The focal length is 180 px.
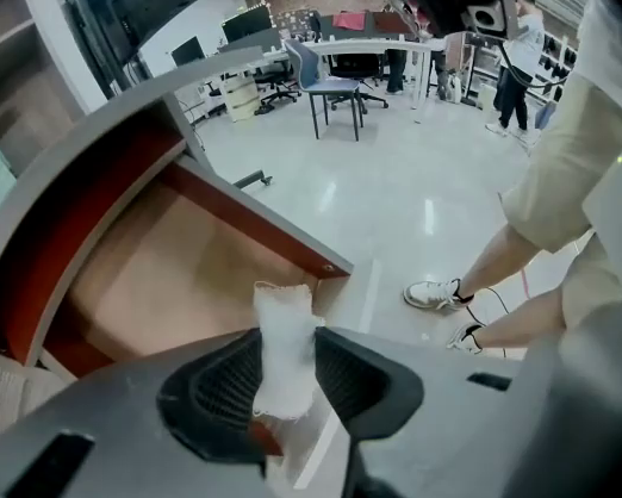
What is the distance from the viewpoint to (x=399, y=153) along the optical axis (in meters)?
1.232

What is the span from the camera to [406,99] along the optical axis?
6.449 feet

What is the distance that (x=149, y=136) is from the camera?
9.0cm

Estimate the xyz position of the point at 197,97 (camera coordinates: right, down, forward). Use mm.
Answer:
(-2041, -2872, 2314)

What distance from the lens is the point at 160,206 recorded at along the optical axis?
143 millimetres

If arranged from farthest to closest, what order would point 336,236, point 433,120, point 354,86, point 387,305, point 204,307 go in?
point 433,120 → point 354,86 → point 336,236 → point 387,305 → point 204,307

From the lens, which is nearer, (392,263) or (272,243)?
(272,243)

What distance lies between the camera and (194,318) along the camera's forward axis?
145 millimetres

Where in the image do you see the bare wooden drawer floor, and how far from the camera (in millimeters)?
(159,278), 133 millimeters

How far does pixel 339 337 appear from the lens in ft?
0.283

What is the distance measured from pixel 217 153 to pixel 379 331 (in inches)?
82.38

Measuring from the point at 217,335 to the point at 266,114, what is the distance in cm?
280.5

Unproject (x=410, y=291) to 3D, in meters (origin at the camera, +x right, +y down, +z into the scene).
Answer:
(0.393, 0.167, 0.672)

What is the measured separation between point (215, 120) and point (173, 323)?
3.631 meters

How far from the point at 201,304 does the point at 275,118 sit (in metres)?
2.497

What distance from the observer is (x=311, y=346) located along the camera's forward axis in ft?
0.324

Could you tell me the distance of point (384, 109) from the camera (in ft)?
5.797

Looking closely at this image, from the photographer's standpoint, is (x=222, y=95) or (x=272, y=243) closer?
(x=272, y=243)
